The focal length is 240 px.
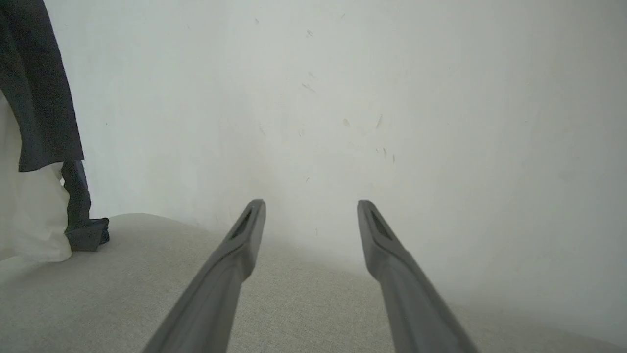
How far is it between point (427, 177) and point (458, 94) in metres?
0.14

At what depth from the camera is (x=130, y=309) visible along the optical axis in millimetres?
315

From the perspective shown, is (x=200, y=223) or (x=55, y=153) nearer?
(x=55, y=153)

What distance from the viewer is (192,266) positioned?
0.41 m

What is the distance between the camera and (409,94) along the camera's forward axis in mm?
405

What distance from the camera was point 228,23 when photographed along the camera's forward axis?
0.52 meters

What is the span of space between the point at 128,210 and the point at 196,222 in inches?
15.86

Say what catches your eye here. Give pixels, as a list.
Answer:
- hanging garment (34,146)

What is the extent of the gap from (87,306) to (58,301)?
0.05 metres

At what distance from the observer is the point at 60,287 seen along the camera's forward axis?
13.65 inches

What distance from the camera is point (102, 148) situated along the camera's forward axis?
89.7 centimetres

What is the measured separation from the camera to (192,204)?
0.75 m

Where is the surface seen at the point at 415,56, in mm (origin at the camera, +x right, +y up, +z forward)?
(168, 192, 386)

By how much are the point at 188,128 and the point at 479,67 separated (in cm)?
66.8

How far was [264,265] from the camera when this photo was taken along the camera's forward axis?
42.3 centimetres

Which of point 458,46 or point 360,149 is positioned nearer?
point 458,46

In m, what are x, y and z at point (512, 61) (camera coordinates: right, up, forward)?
(0.288, 0.163, 0.333)

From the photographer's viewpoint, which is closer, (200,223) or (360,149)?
(360,149)
